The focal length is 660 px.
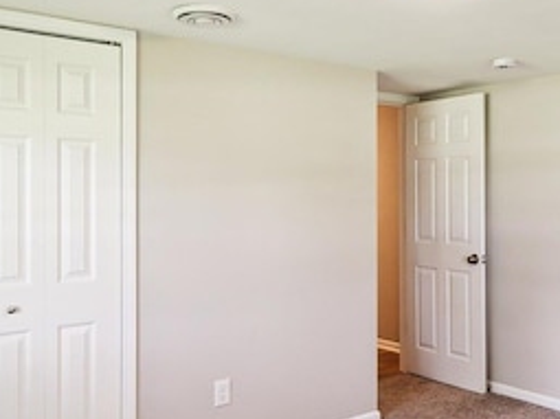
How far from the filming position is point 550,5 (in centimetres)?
245

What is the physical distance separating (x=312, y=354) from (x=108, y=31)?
74.8 inches

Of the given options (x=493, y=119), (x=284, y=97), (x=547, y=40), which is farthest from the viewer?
(x=493, y=119)

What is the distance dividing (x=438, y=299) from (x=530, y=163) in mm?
1184

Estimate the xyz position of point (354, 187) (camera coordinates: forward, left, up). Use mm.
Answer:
(3806, -450, 126)

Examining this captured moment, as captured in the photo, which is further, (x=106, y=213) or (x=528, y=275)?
(x=528, y=275)

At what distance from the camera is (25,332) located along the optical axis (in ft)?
9.66

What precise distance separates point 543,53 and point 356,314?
1797 mm

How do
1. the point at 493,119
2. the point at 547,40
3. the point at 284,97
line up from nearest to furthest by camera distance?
1. the point at 547,40
2. the point at 284,97
3. the point at 493,119

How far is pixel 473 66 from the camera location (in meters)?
3.70

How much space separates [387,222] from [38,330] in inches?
134

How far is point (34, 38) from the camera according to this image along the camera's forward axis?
2947 mm

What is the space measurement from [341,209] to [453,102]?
1234 millimetres

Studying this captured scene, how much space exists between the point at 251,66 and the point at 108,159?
0.85m

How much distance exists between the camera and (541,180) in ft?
12.9

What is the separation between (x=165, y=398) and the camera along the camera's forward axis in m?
3.24

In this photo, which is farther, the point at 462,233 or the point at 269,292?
the point at 462,233

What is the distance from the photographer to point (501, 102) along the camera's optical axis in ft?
13.7

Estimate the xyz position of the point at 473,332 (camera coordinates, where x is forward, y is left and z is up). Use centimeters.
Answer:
(426, -131, -83)

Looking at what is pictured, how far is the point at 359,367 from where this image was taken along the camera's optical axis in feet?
12.6

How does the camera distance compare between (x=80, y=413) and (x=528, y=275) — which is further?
(x=528, y=275)

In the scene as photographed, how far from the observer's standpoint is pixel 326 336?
3.72 metres

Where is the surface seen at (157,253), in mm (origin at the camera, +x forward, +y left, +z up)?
(3215, 530, -205)
